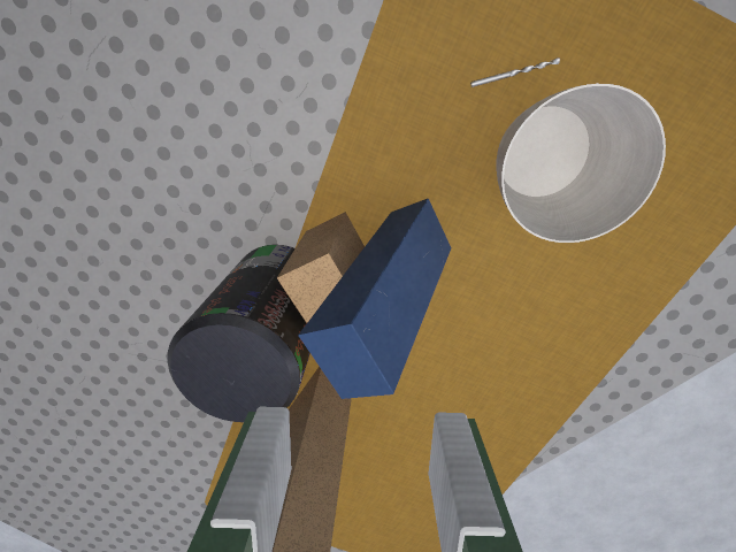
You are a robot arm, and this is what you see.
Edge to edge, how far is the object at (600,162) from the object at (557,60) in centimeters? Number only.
2.0
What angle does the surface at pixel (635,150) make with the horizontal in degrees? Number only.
80
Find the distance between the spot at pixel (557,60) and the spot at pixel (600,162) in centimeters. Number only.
6.7
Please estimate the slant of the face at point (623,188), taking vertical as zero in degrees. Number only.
9
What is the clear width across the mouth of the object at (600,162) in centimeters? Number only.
7.9
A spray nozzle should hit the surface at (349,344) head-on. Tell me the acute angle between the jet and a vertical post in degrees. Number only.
19
